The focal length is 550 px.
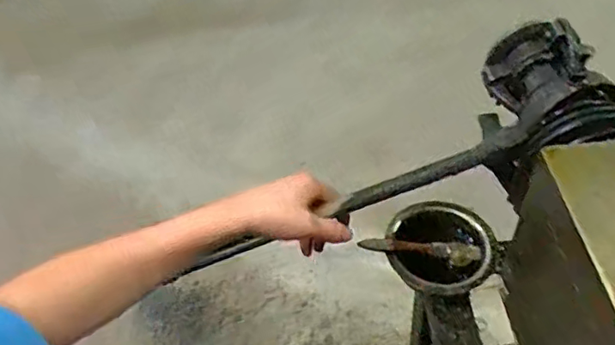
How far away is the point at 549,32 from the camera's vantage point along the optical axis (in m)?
0.595

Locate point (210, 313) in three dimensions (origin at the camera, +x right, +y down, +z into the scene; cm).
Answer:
(-28.0, 40.6, 159.3)

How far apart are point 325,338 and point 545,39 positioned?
1.079 m

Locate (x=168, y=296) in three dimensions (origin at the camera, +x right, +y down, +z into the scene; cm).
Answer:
(-40.0, 35.8, 159.8)

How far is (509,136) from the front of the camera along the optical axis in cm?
55.2

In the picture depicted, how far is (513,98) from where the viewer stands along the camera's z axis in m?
0.649

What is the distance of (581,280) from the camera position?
1.285ft

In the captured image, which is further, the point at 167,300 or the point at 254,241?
the point at 167,300

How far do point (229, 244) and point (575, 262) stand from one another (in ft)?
0.938

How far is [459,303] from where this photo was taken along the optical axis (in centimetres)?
68.0

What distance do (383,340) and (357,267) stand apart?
0.251m

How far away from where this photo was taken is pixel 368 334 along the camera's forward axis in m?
1.495

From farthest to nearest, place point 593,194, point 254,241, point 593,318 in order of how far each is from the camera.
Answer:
1. point 254,241
2. point 593,194
3. point 593,318

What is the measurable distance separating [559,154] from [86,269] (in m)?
0.393

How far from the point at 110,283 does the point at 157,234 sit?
5.8 cm

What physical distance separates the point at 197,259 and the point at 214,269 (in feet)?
3.753

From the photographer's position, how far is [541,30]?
0.616 meters

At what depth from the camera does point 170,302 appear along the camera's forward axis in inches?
62.65

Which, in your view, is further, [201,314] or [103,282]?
[201,314]

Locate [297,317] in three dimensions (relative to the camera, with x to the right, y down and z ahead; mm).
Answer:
(-27, 391, 1499)

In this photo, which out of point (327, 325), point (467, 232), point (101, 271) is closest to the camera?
point (101, 271)

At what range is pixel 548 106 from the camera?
531 millimetres

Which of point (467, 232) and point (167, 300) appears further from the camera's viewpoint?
point (167, 300)
